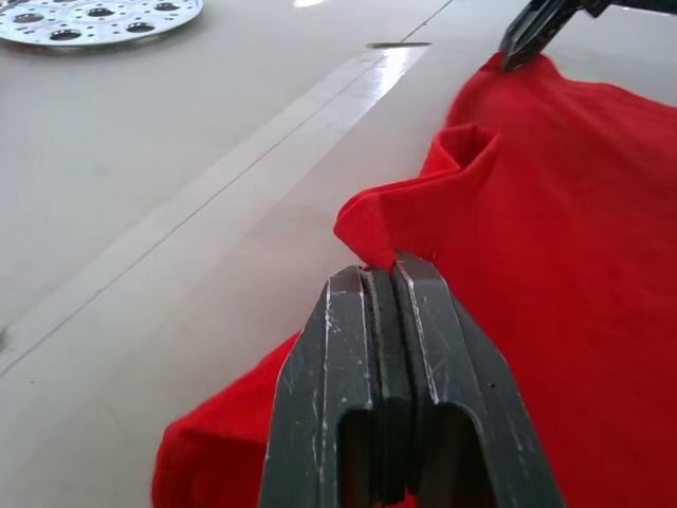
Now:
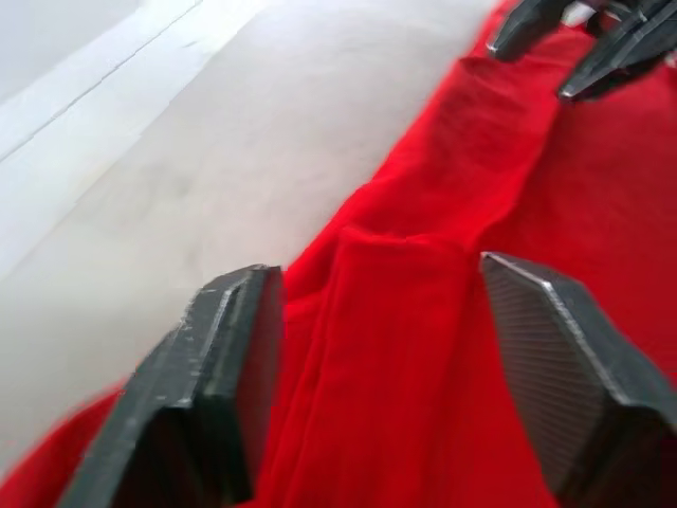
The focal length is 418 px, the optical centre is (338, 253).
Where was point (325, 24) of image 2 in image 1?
[436, 101]
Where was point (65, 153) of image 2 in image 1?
[246, 197]
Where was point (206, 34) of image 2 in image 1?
[343, 113]
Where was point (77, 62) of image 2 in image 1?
[255, 137]
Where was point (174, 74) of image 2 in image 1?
[318, 143]
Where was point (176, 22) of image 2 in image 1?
[321, 106]
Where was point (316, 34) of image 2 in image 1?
[428, 109]
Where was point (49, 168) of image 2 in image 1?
[236, 206]
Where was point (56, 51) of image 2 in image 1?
[242, 130]
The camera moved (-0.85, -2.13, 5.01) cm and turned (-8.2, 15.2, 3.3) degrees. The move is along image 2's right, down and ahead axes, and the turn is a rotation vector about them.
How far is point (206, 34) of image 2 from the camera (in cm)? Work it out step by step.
Same point in image 1: (343, 113)
Lens distortion: small
Without the rotation = (343, 113) rotated by (8.2, -15.2, -3.3) degrees = (215, 39)
Shift in x = 215 - 206 = 9 px, too small to triangulate
Depth by eye ≈ 24.1 cm
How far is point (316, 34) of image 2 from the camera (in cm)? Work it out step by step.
Same point in image 1: (428, 109)
Lens distortion: small
Without the rotation = (428, 109) rotated by (8.2, -15.2, -3.3) degrees = (307, 39)
Shift in x = 307 - 316 = -9 px, too small to triangulate
Depth by eye ≈ 26.1 cm
